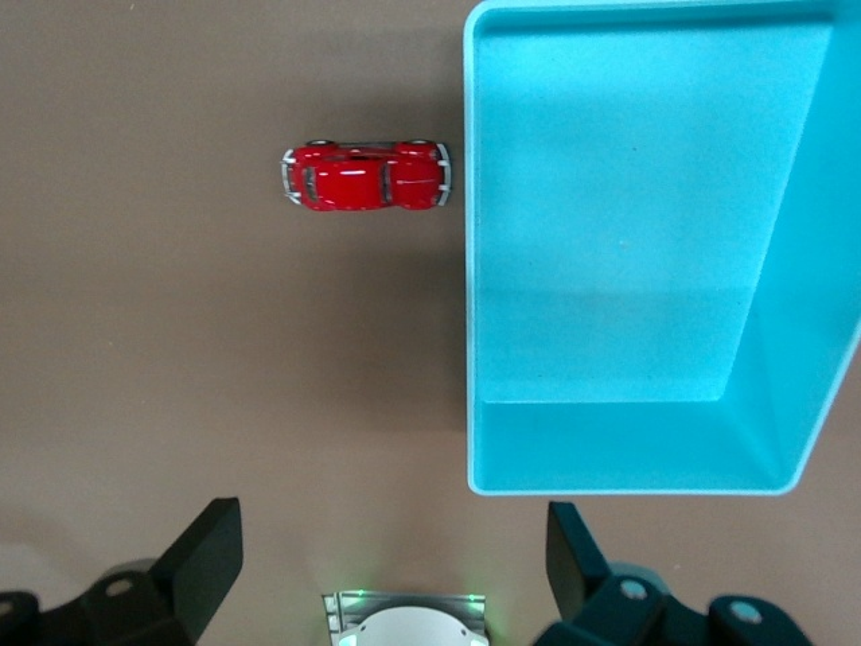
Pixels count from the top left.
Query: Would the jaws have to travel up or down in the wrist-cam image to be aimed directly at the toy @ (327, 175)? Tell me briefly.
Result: Up, as the camera sees it.
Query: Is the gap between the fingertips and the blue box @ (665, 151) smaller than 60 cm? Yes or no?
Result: yes
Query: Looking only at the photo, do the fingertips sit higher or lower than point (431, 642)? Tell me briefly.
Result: The fingertips are higher in the photo.
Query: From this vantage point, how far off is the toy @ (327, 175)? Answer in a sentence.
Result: The depth is 34.0 cm.
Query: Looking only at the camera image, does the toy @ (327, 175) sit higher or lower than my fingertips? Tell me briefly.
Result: In the camera image, the toy @ (327, 175) appears higher than the fingertips.
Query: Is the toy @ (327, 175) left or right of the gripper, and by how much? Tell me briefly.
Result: Best guess: 5.7 cm left.
